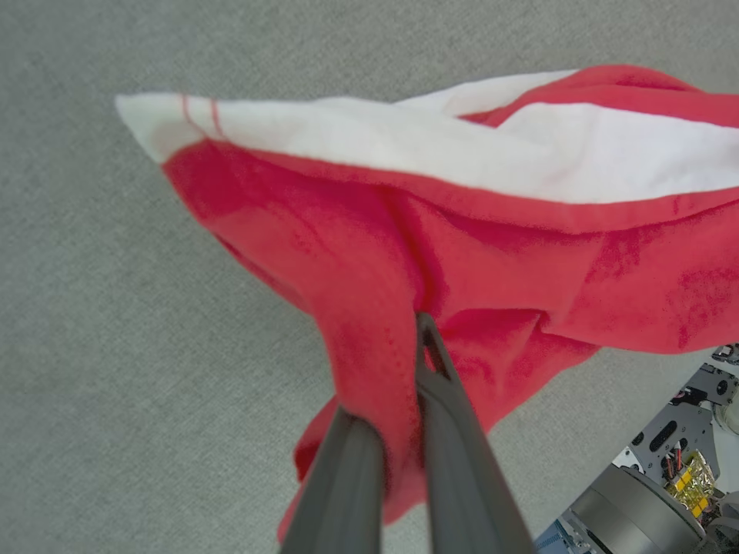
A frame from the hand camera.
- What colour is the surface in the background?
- The surface in the background is grey.
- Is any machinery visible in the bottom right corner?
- Yes, part of a machine with metal parts and wires is visible there.
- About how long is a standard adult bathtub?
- About 1.5 metres
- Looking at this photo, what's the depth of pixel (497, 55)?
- It's 193 millimeters away.
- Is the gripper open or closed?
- Closed on some fabric
